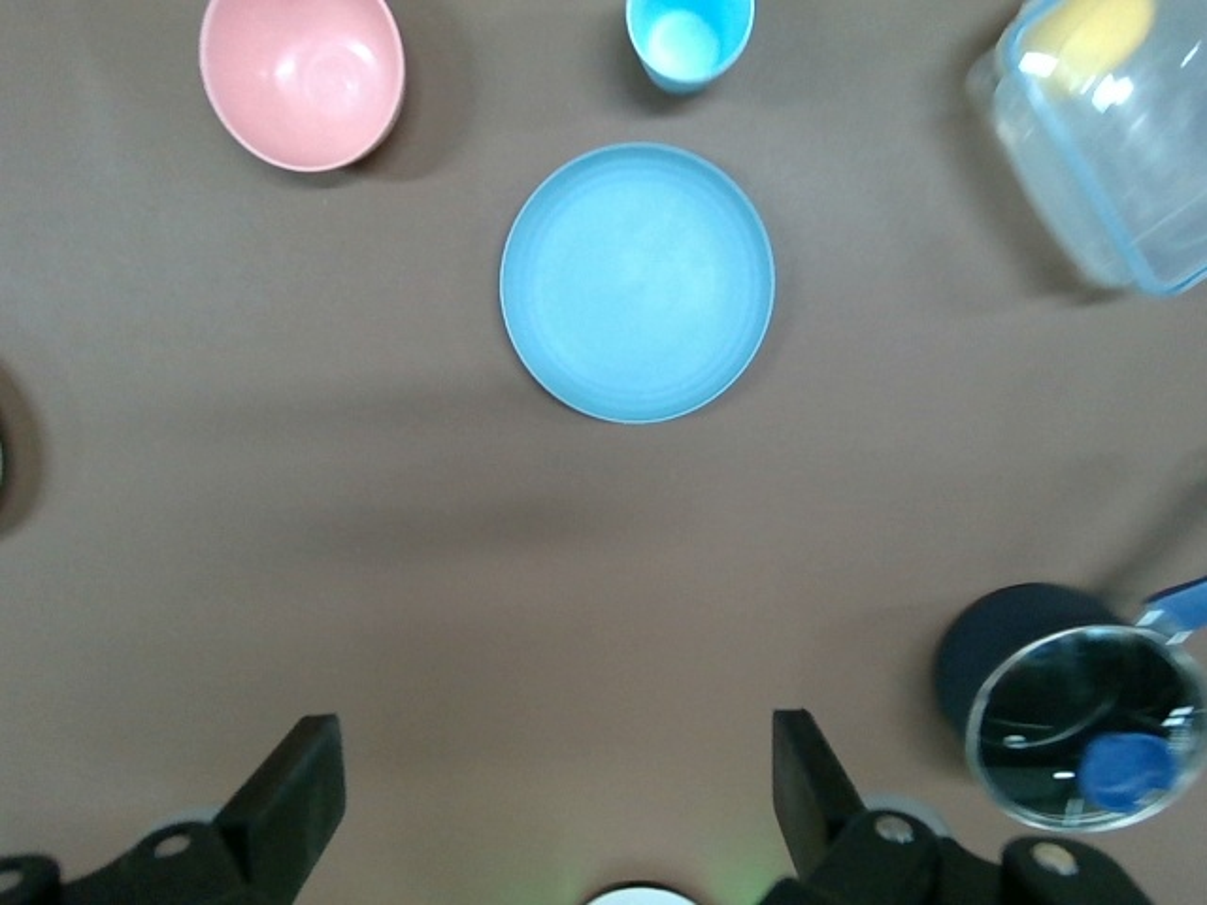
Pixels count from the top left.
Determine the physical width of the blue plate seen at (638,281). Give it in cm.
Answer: I'd say 20 cm.
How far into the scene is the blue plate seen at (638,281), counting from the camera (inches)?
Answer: I'd say 22 in.
